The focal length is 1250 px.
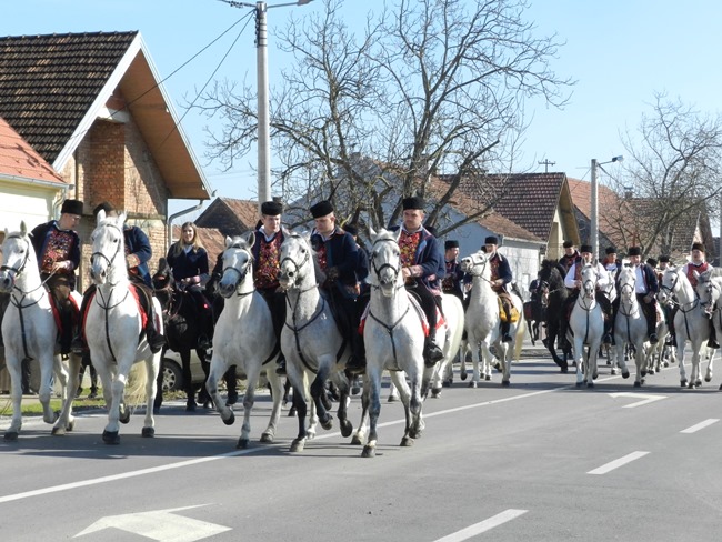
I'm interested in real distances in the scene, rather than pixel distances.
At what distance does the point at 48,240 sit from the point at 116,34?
52.0 feet

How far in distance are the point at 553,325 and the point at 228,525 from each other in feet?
61.8

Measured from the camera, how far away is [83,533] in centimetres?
834

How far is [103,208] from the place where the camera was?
46.1ft

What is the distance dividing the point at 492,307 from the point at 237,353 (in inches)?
394

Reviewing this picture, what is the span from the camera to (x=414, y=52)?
3080cm

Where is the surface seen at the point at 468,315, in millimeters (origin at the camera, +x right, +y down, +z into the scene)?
(1922, 806, 22375)

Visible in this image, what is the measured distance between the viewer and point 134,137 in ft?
100

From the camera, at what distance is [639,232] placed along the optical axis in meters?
54.5

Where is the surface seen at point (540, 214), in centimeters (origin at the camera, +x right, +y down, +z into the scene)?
(986, -308, 6862)

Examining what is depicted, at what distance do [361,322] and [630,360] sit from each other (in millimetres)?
20412

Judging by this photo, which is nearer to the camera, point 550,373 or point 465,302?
point 465,302

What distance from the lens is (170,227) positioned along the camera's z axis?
31.9 m

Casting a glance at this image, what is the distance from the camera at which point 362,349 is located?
13273 millimetres

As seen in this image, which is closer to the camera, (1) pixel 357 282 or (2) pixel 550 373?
(1) pixel 357 282

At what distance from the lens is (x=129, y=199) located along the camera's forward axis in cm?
3009

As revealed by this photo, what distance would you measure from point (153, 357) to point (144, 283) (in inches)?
36.1

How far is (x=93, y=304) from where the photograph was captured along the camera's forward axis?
1333 cm

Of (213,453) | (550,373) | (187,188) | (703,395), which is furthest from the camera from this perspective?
(187,188)

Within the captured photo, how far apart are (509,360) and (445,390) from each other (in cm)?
237

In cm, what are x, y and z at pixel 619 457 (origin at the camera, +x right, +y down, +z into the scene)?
(254, 183, 1229)

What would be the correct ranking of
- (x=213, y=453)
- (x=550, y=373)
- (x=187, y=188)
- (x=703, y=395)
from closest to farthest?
(x=213, y=453) < (x=703, y=395) < (x=550, y=373) < (x=187, y=188)

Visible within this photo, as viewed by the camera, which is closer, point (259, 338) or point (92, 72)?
point (259, 338)
